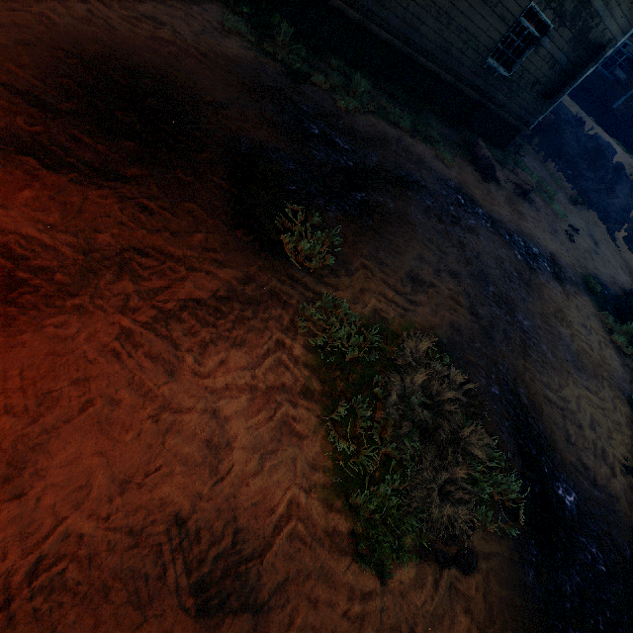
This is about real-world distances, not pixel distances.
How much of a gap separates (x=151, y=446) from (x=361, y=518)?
178 cm

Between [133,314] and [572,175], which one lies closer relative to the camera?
[133,314]

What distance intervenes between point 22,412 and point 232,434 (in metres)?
1.34

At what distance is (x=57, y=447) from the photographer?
6.50 ft

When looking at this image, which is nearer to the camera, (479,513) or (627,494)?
(479,513)

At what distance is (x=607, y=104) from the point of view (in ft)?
65.0

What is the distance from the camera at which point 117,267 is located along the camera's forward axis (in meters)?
2.75

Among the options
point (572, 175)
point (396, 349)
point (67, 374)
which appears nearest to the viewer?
point (67, 374)

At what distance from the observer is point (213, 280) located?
316 cm

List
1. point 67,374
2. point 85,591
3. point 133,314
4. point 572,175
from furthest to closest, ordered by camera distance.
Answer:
point 572,175, point 133,314, point 67,374, point 85,591

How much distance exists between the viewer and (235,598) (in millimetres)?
2023

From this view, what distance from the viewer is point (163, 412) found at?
2.35 meters

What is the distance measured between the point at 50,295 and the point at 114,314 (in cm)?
44

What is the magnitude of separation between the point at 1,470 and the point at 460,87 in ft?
45.5

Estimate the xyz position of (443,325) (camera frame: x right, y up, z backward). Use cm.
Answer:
(185, -14, -461)

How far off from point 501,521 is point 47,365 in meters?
4.34

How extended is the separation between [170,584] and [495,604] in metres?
2.78

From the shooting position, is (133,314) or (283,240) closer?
(133,314)

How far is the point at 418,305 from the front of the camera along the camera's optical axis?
464cm

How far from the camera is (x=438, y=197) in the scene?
7.26 m

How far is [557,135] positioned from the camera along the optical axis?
674 inches

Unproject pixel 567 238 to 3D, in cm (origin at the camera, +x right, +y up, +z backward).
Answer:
(889, 275, -1122)

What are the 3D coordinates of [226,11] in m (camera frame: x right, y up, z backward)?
(-1.90, 6.47, -6.71)
